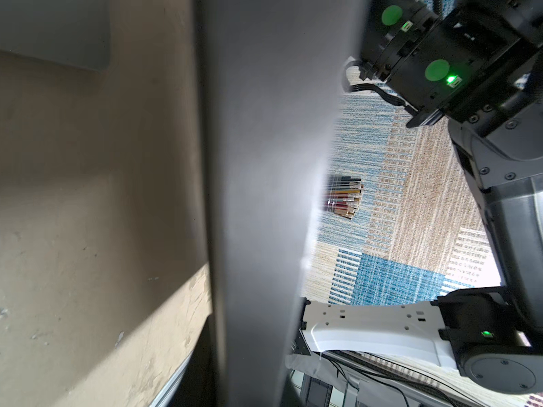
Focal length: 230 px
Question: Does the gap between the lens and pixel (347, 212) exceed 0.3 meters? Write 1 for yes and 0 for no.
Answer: 1

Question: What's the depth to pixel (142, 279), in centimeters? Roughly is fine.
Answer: 18 centimeters

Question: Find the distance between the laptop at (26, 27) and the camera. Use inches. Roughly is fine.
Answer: 3 inches

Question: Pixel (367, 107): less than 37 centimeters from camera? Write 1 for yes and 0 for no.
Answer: 0

